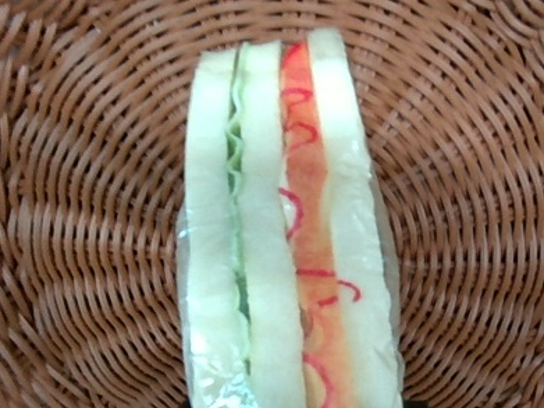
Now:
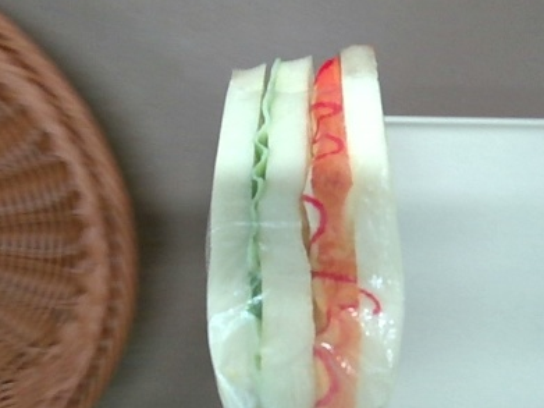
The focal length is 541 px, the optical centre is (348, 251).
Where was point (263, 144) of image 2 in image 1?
moved
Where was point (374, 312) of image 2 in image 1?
moved
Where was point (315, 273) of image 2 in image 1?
moved
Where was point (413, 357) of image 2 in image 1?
out of view
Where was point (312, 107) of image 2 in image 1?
moved
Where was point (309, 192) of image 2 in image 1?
moved
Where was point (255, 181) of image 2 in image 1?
moved
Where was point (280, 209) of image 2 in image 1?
moved
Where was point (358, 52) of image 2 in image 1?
moved
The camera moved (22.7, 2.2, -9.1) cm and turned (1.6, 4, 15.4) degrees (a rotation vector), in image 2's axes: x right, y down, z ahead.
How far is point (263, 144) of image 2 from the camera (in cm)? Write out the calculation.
Match in image 1: it moved, so can't triangulate
Depth ≈ 14.7 cm
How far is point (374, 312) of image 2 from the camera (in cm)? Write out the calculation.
Match in image 1: it moved, so can't triangulate
Depth ≈ 12.6 cm
